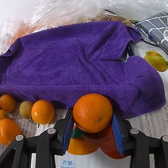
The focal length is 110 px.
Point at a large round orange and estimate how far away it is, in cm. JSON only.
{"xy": [92, 115], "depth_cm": 9.3}
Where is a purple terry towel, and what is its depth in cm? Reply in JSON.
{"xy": [62, 68], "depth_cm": 19.5}
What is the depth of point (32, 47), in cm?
27.9
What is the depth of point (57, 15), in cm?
28.1
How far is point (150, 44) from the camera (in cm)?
22.4
